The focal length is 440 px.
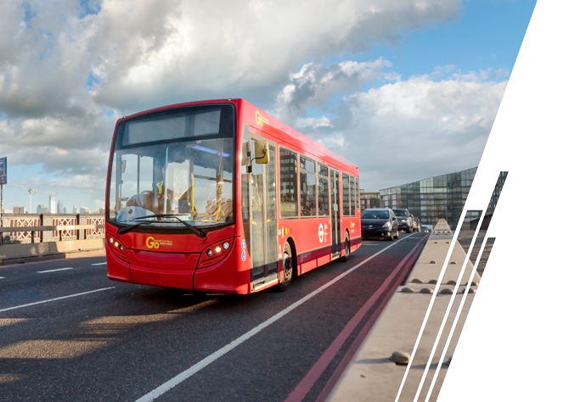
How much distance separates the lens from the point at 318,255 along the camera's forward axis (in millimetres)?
10258

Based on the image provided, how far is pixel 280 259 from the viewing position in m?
7.88

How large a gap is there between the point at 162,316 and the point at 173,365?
2.08 m

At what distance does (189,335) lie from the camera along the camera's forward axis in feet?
17.2

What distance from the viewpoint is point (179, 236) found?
641 cm

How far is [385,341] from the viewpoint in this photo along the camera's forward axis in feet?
14.6

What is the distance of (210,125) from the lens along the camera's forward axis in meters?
6.68

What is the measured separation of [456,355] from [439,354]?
205 mm

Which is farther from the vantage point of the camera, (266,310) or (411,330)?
(266,310)

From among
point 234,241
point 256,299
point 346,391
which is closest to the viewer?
point 346,391

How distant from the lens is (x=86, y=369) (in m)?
4.11

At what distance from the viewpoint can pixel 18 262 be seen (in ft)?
46.6

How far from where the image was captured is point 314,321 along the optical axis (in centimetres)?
592

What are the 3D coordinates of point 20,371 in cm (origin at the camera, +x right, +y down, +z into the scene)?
(-248, 157, 405)

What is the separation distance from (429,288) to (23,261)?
13161 millimetres

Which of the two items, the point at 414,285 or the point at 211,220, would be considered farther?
the point at 414,285

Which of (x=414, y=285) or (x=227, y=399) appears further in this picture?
(x=414, y=285)

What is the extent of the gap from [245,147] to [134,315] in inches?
114

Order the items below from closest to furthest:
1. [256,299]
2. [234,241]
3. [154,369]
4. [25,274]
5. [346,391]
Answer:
1. [346,391]
2. [154,369]
3. [234,241]
4. [256,299]
5. [25,274]

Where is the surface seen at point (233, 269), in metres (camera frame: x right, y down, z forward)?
(-0.81, 0.97, 6.23)

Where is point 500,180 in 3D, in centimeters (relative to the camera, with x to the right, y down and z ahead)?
(1382, -137, 2891)

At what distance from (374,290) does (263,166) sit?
321cm

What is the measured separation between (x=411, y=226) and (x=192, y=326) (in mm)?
37424
